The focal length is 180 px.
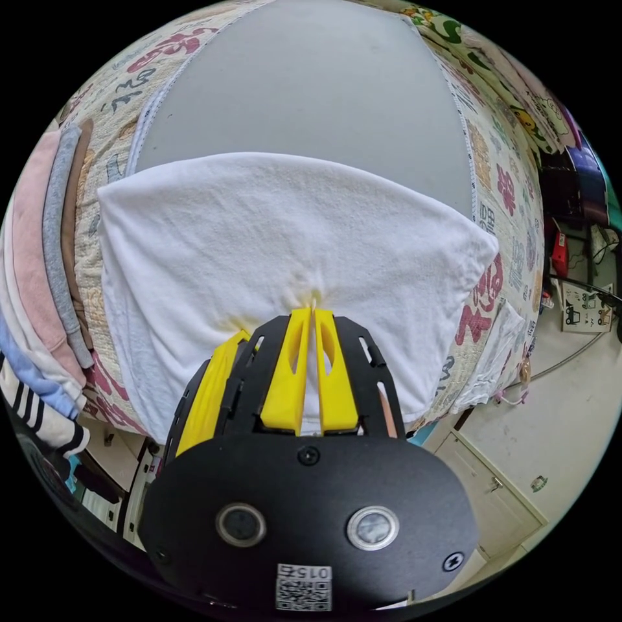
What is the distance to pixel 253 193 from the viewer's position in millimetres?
112

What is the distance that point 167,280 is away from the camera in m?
0.126

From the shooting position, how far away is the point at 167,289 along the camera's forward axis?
0.127 meters

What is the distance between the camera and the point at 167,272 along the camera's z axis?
0.124 meters

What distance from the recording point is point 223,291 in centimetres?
14.3

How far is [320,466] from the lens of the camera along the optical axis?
0.136ft

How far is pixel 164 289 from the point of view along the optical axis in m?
0.126
